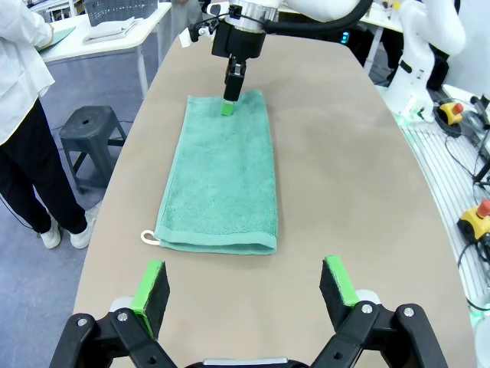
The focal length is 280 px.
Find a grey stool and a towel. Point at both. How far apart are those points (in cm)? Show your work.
Grey stool: at (89, 129), depth ≈ 120.4 cm
Towel: at (223, 177), depth ≈ 45.3 cm
Offset in the image plane ≈ 78.1 cm
Depth offset = 120.4 - 45.3 = 75.1 cm
Total distance = sqrt(offset in the image plane^2 + depth offset^2) = sqrt(78.1^2 + 75.1^2) = 108.3 cm
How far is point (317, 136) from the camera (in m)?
0.53
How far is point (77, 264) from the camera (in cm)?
120.8
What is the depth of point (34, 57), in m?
0.60
